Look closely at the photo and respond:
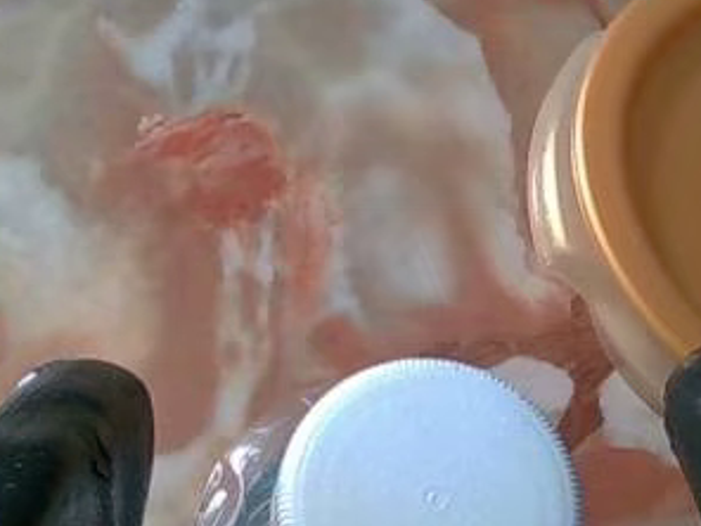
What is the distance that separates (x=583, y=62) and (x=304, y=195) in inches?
3.20

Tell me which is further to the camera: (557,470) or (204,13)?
(204,13)

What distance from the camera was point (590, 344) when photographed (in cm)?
24.5

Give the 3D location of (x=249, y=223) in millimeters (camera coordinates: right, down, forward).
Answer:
(-27, -10, 255)

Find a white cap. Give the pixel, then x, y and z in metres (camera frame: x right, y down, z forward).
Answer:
(420, 512), at (0.006, 0.023, 0.086)

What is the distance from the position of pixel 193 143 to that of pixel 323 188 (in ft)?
0.13

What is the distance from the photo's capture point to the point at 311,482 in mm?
86

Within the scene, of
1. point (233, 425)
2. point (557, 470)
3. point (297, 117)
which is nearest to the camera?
point (557, 470)

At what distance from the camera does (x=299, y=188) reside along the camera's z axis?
26.1 cm

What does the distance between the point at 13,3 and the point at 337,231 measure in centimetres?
12.0

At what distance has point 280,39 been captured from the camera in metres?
0.28

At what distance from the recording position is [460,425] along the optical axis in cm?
9.0

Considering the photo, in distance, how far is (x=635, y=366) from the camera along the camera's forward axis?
0.20 m

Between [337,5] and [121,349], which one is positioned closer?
[121,349]

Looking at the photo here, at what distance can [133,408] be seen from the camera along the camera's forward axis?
96mm

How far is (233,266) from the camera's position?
9.80 inches

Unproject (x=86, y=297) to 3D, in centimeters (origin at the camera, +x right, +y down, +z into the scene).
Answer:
(-6.7, 0.9, 24.3)

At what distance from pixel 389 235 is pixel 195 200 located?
0.173 feet
